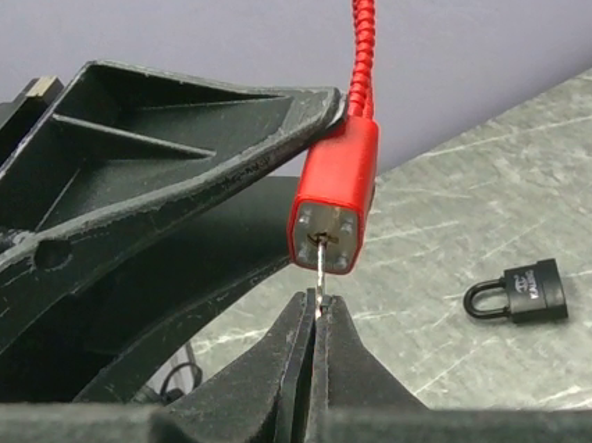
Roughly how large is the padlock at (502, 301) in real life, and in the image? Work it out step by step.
Real span ~ 8.7 cm
Edge pixels: (466, 311), (561, 287)
Apparent span = sqrt((561 - 466)**2 + (311 - 287)**2) = 98 px
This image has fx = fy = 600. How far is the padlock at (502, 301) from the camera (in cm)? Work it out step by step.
Depth = focal length * real span / apparent span = 600 * 8.7 / 98 = 53.3 cm
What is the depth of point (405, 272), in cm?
62.1
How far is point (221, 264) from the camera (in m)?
0.178
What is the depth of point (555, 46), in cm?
77.6
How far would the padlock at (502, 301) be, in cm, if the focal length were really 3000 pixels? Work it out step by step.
Depth = focal length * real span / apparent span = 3000 * 8.7 / 98 = 266.3 cm
